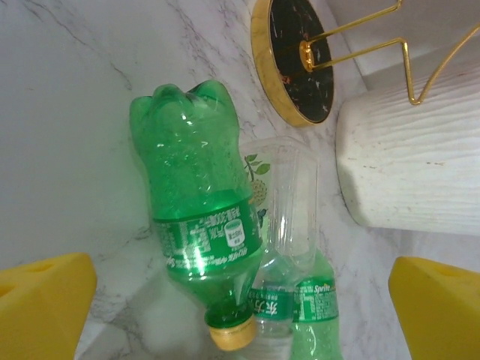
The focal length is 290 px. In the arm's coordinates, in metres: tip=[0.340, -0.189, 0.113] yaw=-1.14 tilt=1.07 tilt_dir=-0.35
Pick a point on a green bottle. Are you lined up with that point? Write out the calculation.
Green bottle: at (195, 187)
Where the gripper would land if it went straight down: (95, 250)
Offset right in the image ≈ 0.028 m
Offset up in the image ≈ 0.034 m
Image right, in the arm's axes = (cos(yaw), sin(yaw)) = (cos(-1.14), sin(-1.14)) = (0.418, -0.909)
Image up, in the arm's axes = (-sin(yaw), cos(yaw)) = (0.909, 0.418)
Move = offset right * image right + offset up * image up = 0.028 * (0.418, -0.909) + 0.034 * (0.909, 0.418) = (0.043, -0.011) m
New position = tip + move = (0.340, -0.189) + (0.043, -0.011) = (0.383, -0.200) m
Distance to move = sqrt(0.043^2 + (-0.011)^2) = 0.044 m
Lined up (within 0.02 m)? 0.044 >= 0.02, so no
